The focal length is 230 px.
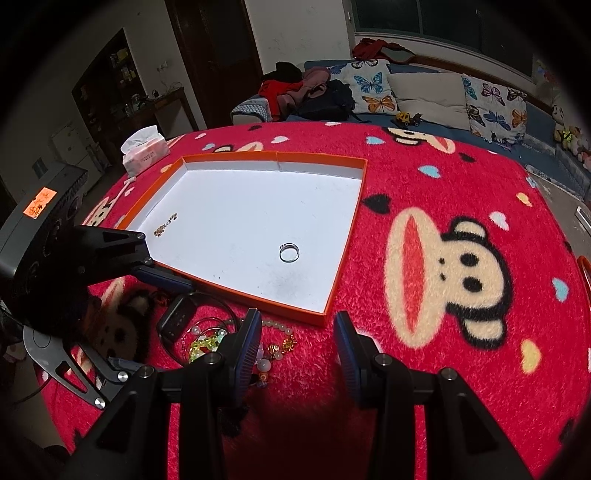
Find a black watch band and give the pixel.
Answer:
(177,318)

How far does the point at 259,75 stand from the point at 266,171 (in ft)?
6.743

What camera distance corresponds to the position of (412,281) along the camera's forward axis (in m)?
0.175

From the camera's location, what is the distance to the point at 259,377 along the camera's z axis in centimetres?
14.7

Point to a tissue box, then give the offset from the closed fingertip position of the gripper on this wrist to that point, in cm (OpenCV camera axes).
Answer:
[144,150], offset (-36.0, -28.6, 27.8)

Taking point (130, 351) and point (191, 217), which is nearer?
point (130, 351)

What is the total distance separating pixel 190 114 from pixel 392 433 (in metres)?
2.978

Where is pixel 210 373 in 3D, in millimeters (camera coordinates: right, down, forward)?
(-32, 43, 71)

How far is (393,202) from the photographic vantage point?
0.234 m

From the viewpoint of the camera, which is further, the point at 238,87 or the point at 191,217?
the point at 238,87

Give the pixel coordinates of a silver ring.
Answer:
[289, 253]

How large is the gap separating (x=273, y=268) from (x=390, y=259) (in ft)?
0.351

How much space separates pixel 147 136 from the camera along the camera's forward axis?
428 mm

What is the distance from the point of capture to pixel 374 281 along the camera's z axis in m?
0.183

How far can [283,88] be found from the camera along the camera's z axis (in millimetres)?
1167

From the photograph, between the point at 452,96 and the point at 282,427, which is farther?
the point at 452,96

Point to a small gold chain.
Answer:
(165, 225)

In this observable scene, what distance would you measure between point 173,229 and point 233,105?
2478 mm

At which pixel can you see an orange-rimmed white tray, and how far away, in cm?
(317, 261), 20.1 cm

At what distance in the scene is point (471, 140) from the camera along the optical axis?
96.4cm

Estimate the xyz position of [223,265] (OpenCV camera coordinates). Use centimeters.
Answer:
(-7.2, 1.0, 21.5)

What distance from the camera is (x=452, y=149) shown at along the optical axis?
28.7 centimetres
